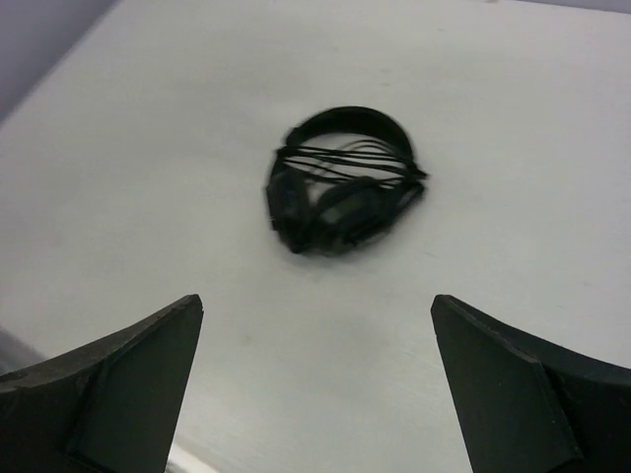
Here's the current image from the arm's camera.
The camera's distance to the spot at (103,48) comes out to 65.4 cm.
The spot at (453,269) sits 39.5 cm from the camera.
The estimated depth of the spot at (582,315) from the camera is 35.6 cm.
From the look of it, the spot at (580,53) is 48.7 cm from the camera.
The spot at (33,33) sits 65.4 cm from the camera.
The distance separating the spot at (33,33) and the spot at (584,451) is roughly 88.4 cm.
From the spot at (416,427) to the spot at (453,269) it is 15.4 cm.
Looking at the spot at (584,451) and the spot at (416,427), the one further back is the spot at (416,427).
